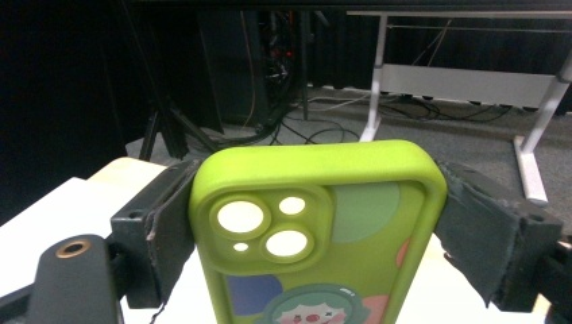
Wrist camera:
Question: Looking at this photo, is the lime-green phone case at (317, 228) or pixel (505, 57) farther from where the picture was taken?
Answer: Pixel (505, 57)

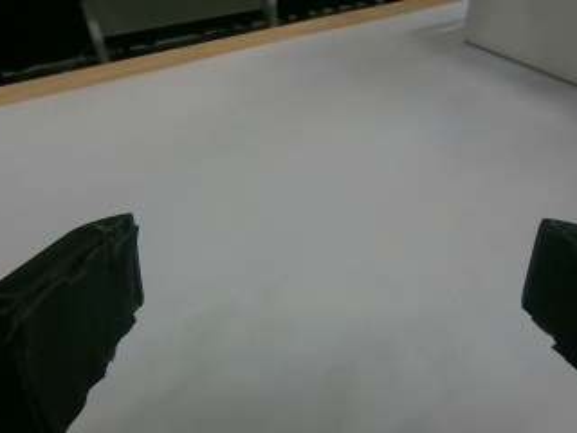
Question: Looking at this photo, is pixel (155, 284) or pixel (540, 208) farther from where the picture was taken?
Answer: Pixel (540, 208)

